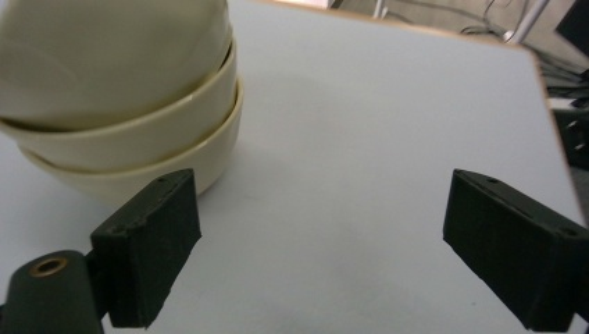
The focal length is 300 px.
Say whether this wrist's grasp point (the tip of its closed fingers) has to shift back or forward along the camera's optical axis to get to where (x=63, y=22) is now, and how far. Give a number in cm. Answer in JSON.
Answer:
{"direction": "back", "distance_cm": 2.2}

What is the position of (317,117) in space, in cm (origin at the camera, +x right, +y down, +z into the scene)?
(2.0, -4.2, 26.1)

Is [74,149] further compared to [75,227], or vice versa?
[75,227]

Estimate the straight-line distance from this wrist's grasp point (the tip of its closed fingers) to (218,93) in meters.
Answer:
0.07

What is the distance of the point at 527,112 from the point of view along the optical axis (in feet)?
0.91

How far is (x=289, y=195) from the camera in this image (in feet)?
0.68

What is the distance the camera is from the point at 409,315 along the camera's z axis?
0.535 ft

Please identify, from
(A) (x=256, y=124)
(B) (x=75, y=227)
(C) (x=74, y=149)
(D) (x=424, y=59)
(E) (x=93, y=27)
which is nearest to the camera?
(E) (x=93, y=27)

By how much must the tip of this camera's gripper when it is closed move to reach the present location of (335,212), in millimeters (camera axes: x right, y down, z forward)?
(19, 24, 89)

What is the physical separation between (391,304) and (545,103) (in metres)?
0.26

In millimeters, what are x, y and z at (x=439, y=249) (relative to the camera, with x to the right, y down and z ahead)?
(91, 52, 188)

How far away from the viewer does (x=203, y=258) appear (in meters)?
0.18

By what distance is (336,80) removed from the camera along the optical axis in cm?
29.7

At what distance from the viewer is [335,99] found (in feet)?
0.91

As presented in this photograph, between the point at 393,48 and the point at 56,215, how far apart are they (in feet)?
1.14

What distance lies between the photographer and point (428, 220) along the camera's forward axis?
20.0cm

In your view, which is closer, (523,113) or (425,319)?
(425,319)

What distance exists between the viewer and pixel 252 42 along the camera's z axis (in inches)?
13.32

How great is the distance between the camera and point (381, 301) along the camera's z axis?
0.549ft

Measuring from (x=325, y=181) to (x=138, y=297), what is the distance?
163 mm

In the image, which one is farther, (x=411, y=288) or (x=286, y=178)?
(x=286, y=178)

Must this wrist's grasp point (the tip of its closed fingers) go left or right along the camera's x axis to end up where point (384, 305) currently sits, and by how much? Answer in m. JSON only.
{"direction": "right", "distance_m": 0.041}

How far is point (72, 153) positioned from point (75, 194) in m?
0.10

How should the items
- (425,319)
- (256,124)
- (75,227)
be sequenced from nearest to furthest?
(425,319)
(75,227)
(256,124)

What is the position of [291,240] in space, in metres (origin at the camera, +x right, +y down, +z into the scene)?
(-0.002, 0.046, 0.188)

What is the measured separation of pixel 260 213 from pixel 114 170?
3.58 inches

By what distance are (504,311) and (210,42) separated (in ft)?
0.67
